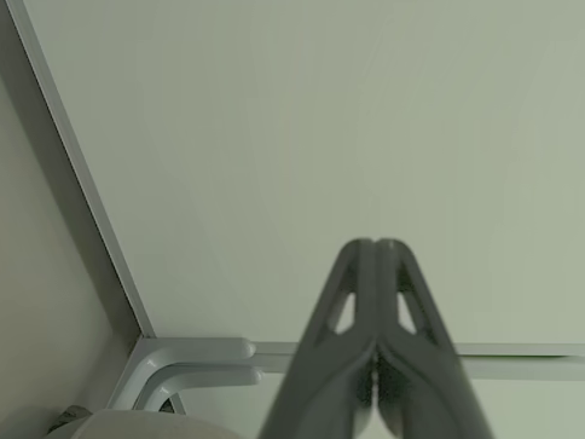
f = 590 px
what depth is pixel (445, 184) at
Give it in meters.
0.749
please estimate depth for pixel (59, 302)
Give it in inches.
36.0
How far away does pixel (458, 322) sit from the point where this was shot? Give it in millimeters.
867
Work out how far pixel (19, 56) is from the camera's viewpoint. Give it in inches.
31.5
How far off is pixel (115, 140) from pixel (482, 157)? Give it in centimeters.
46.3
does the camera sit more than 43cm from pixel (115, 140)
yes
